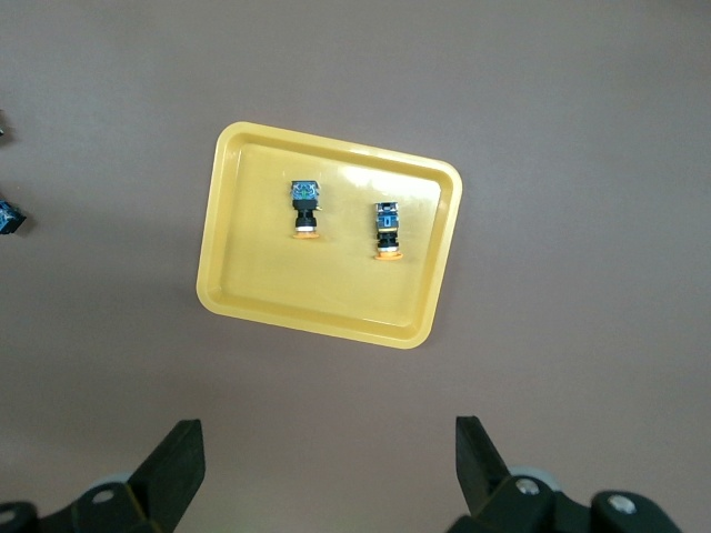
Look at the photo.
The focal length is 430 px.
the yellow tray near column 324, row 285 real width - 332mm
